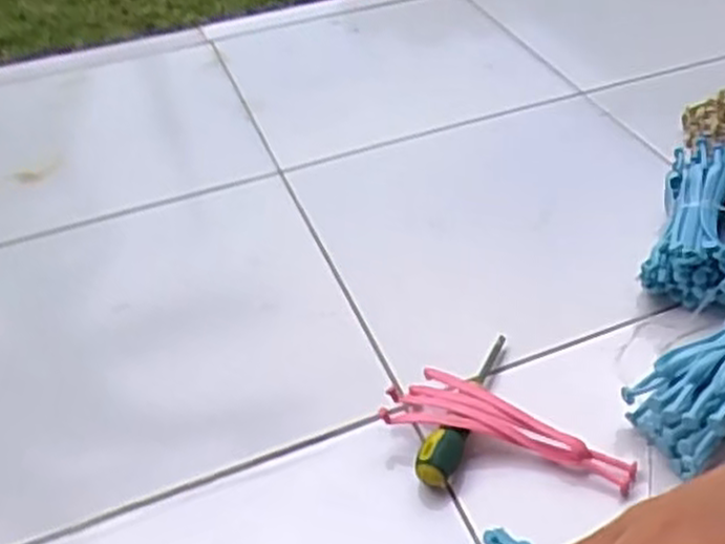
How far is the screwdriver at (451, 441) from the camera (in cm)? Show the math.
Edge pixels: (501, 334), (425, 484)
Actual size across the view: about 13.4 cm
Apparent size = sqrt((501 - 425)^2 + (484 - 334)^2) = 168 px
Focal length: about 830 px
Depth = focal length * actual size / apparent size = 830 * 13.4 / 168 = 66.2 cm
